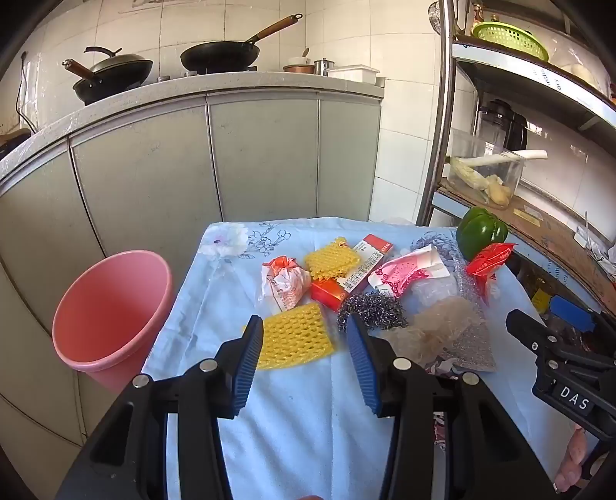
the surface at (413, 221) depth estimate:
102.0 cm.
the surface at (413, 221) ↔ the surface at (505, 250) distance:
85.1 cm.
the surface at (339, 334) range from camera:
22.9 cm.
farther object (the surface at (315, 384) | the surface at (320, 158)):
The surface at (320, 158).
